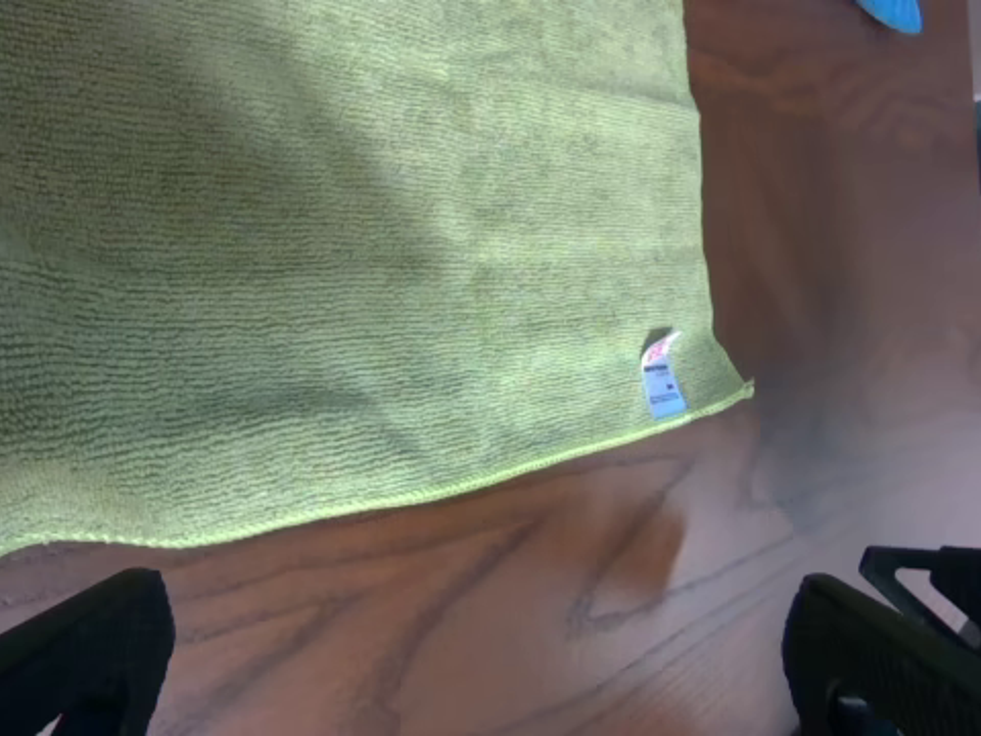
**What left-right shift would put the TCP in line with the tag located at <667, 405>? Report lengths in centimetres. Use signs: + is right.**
8.5

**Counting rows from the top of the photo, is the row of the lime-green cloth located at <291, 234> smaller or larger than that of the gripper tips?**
smaller

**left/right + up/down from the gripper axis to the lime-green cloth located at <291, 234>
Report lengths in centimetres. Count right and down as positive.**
(-4.8, -2.6)

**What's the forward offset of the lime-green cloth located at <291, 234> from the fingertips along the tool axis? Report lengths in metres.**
0.106

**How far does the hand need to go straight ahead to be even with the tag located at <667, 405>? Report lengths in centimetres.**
18.0

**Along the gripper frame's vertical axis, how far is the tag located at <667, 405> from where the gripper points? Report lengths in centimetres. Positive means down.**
6.9

